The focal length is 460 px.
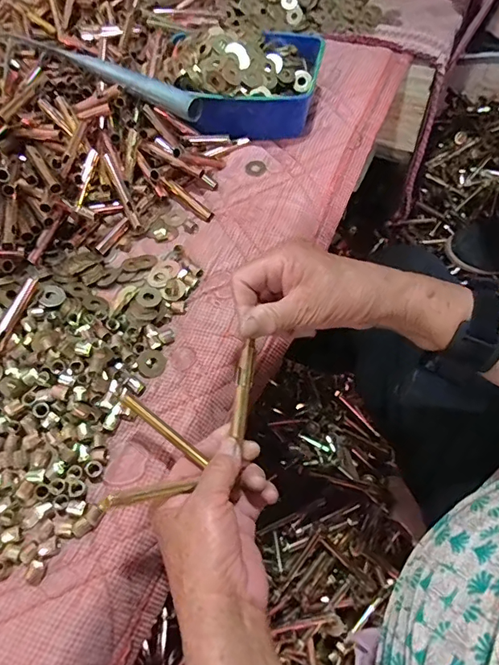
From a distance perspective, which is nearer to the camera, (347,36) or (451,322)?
(451,322)

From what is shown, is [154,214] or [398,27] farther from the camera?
[398,27]

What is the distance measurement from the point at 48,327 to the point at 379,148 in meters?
0.655

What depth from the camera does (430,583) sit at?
1.147 feet

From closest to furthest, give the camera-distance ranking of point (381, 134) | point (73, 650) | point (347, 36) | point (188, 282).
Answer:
1. point (73, 650)
2. point (188, 282)
3. point (347, 36)
4. point (381, 134)

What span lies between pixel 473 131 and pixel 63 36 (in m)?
0.864

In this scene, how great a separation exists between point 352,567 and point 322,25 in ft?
2.580

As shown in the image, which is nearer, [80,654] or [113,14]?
[80,654]

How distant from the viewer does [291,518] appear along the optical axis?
0.625 metres

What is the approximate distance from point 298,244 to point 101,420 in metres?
0.218

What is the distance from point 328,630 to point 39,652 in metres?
0.422

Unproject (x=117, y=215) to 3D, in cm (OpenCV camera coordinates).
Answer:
(-14.9, -13.1, 51.9)

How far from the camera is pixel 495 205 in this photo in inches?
40.17

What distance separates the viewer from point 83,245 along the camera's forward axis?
0.494 metres

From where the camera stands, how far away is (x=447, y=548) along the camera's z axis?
369 mm

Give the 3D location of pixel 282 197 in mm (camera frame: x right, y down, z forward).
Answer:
(38, -152, 523)

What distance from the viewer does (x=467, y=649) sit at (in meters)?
0.292

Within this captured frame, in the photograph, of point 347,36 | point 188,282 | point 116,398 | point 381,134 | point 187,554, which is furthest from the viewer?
point 381,134

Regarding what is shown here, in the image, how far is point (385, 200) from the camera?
3.528 feet

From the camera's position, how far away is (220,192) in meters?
0.537

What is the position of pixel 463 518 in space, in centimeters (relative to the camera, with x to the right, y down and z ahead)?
(18.2, 15.8, 39.3)

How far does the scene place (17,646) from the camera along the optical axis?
1.027ft

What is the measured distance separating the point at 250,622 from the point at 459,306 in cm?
25.2
